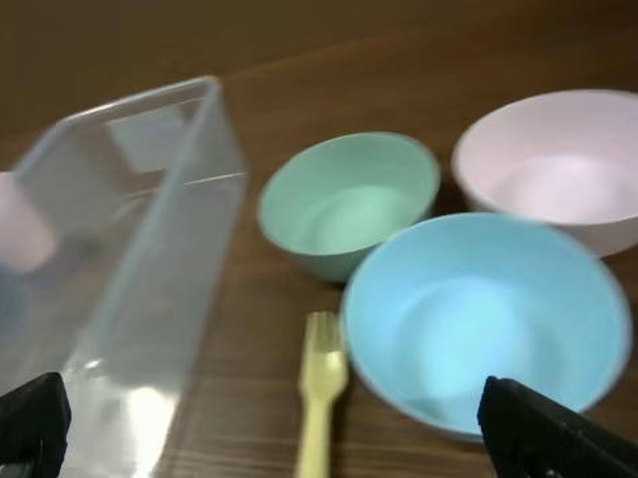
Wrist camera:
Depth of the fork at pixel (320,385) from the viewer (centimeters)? Roughly 24.1cm.
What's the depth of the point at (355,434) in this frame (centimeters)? Somewhere near 22.7cm.
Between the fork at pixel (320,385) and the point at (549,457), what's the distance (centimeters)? 17.5cm or so.
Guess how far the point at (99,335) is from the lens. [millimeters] About 192mm.
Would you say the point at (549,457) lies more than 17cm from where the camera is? no
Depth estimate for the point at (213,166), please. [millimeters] I'd estimate 333mm.
